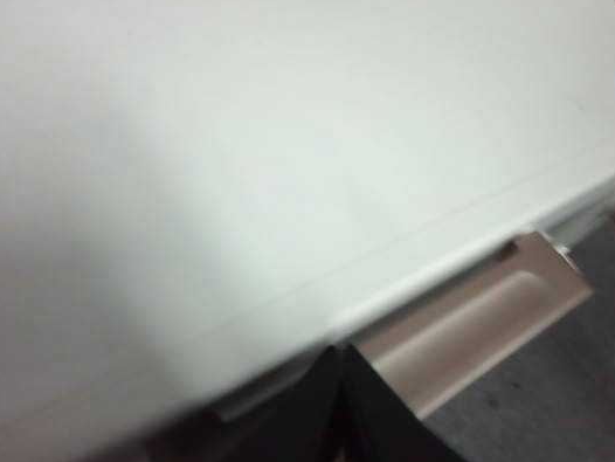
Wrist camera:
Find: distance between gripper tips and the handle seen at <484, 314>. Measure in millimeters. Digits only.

50

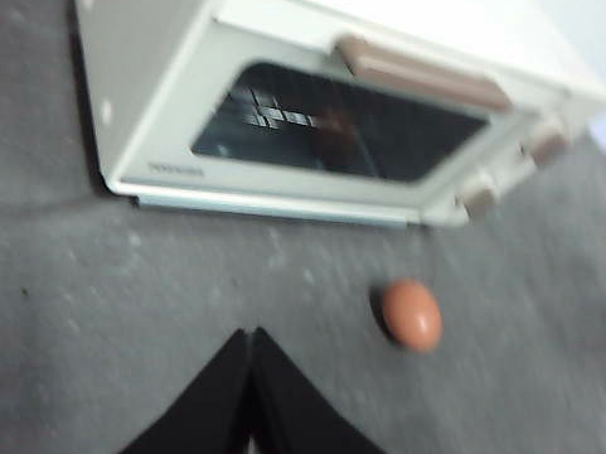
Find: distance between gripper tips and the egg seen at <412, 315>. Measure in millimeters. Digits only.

363

